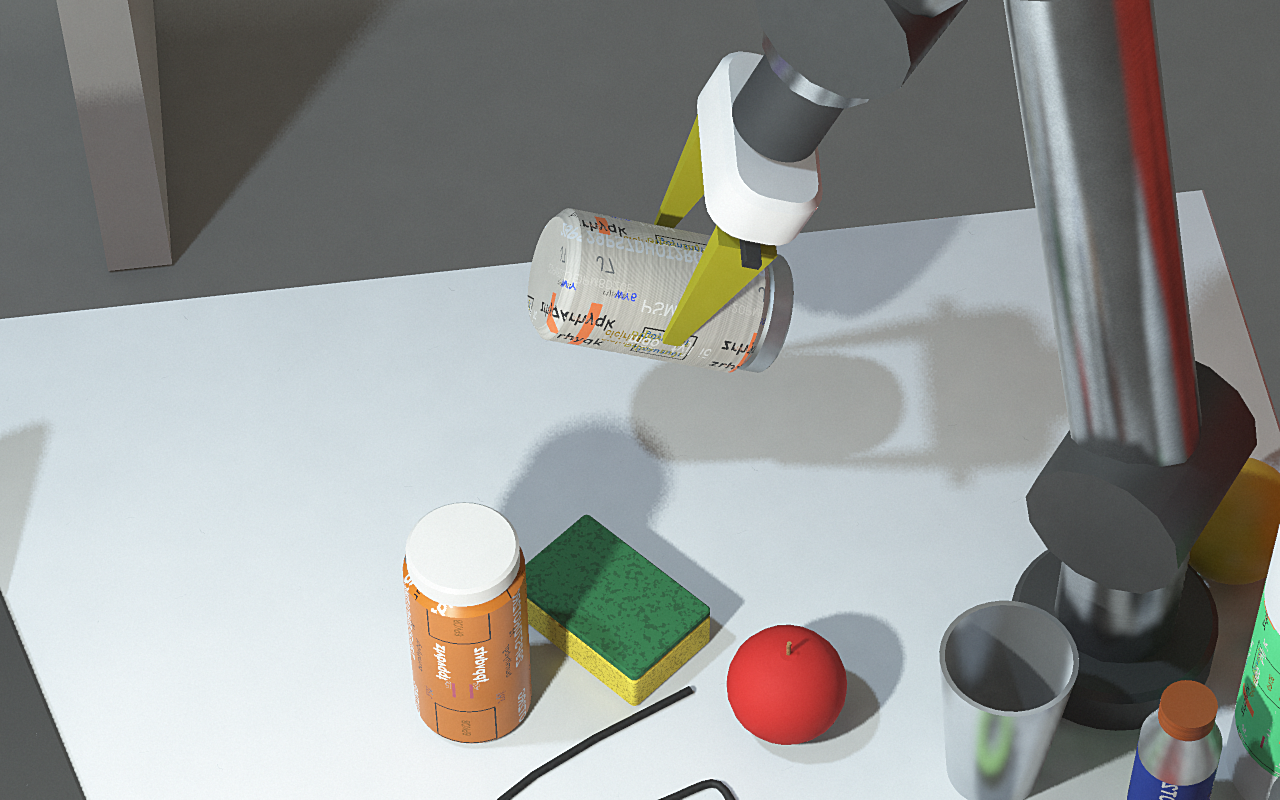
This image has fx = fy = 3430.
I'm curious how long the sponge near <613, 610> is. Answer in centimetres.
roughly 10cm
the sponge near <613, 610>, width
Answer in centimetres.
roughly 7cm
